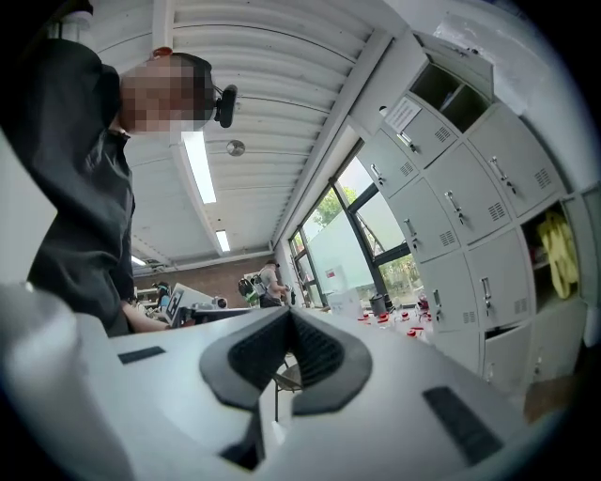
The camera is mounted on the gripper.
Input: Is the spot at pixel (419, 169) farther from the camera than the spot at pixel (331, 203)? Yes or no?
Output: no
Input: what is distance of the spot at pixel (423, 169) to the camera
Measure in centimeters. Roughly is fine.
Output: 65cm
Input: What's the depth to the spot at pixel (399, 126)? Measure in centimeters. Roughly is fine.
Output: 70cm
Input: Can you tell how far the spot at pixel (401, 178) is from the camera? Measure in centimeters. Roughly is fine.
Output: 80cm
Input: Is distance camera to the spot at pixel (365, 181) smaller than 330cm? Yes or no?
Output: yes
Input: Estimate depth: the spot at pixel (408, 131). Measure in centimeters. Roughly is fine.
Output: 65cm
